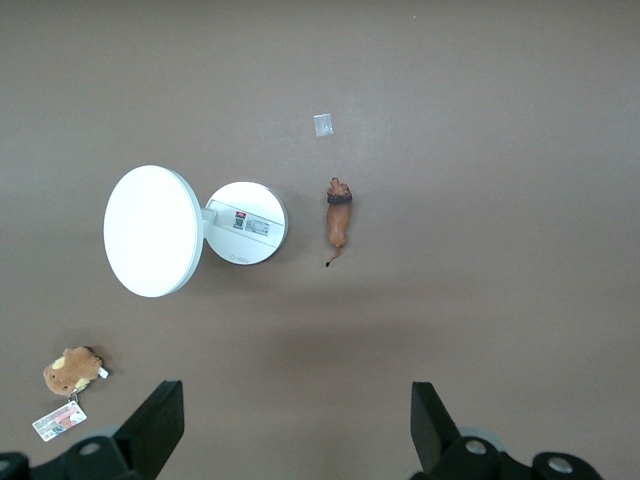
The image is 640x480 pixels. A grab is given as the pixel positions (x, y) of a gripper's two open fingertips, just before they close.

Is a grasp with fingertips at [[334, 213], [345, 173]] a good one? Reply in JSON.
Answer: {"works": false, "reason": "slips"}

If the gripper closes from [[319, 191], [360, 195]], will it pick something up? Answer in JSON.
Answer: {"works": true}

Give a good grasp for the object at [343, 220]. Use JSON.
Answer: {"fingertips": [[322, 202], [357, 204]]}

